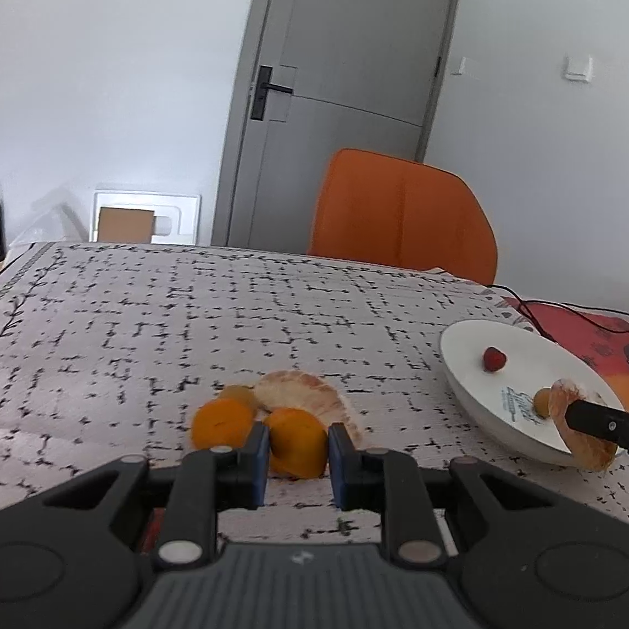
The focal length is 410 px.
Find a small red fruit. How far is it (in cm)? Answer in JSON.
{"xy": [492, 358], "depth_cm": 37.0}
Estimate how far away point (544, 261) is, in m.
1.05
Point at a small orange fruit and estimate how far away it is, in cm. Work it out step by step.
Location: (297, 433)
Edge pixels: (293, 408), (299, 477)
Size in the image = sqrt((299 - 293)^2 + (477 - 408)^2) = 69 px
Actual size ≈ 2.5 cm
Distance from the camera = focal length * actual size / size in the image = 410 * 2.5 / 69 = 14.9 cm
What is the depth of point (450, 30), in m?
1.37
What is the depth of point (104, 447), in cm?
22.0
